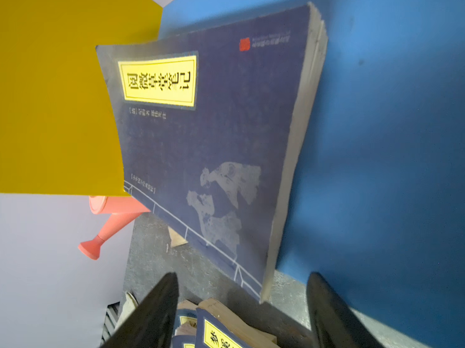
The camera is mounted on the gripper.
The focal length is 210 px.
my fingertips and the blue board @ (414, 221): how far apart?
Answer: around 2.9 inches
Across and up/down, how far is the yellow label @ (159, 80) from where the TCP is pointing?
Answer: left by 2.3 inches, then up by 2.7 inches
9 inches forward along the gripper axis — would that still leave it short of the yellow label @ (159, 80)? (yes/no)
Answer: no
